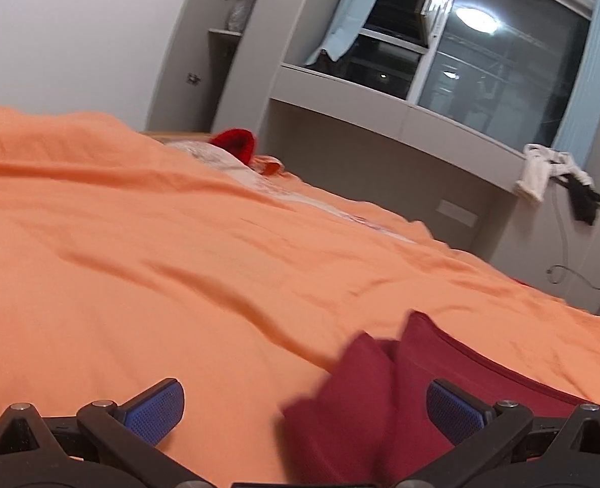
- depth to the spot at pixel 358,355 (inches): 10.8
- the spot at pixel 349,413 distance from viewpoint (inches): 7.8
- point-to-point distance the spot at pixel 293,144–the spot at pixel 551,397 (inches): 89.4
- measured distance the spot at pixel 449,368 to the spot at pixel 420,19 (inches): 79.4
- the spot at pixel 449,368 z distance from camera (inches): 12.4
